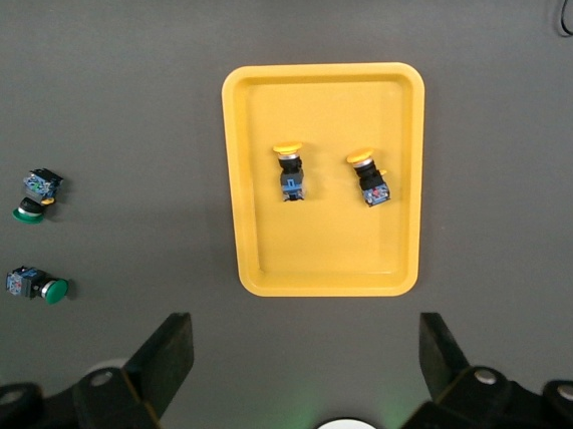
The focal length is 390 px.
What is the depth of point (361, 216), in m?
0.581
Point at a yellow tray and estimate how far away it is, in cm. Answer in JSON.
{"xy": [326, 244], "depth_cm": 59.6}
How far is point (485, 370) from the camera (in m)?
0.106
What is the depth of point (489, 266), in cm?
59.3
